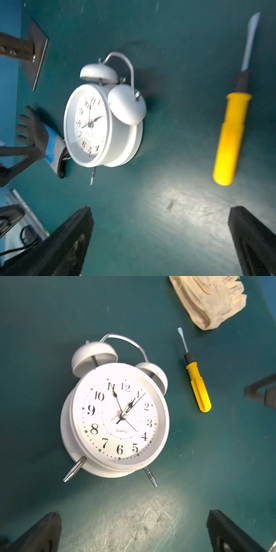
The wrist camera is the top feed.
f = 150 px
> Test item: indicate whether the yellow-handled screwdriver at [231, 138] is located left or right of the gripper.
The answer is right.
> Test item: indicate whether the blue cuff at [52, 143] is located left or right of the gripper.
The answer is left.
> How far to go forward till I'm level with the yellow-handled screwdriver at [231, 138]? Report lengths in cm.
That'd be 6.5cm.
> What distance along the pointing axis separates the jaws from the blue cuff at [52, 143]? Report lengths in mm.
Something like 230mm.
